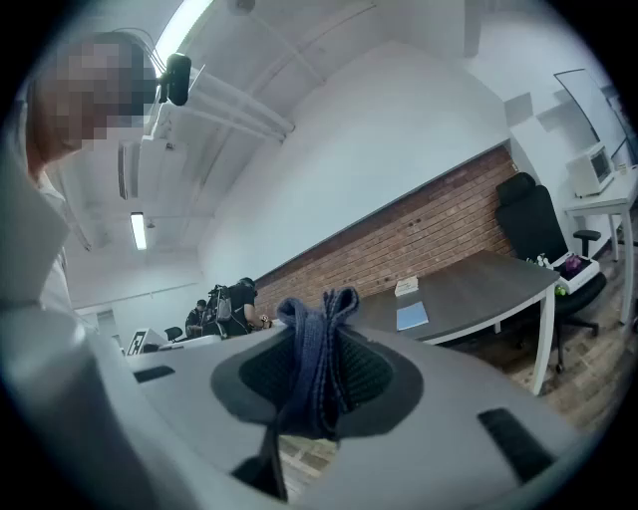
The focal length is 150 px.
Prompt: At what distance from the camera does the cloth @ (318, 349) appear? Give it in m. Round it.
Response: 0.1 m

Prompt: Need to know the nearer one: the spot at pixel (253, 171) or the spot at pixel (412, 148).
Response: the spot at pixel (412, 148)

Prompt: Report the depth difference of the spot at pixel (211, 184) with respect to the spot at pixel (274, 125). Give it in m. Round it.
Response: 0.6 m

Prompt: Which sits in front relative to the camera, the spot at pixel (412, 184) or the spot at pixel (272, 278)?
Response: the spot at pixel (412, 184)

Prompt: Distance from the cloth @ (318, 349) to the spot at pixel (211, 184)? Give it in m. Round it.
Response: 2.8 m

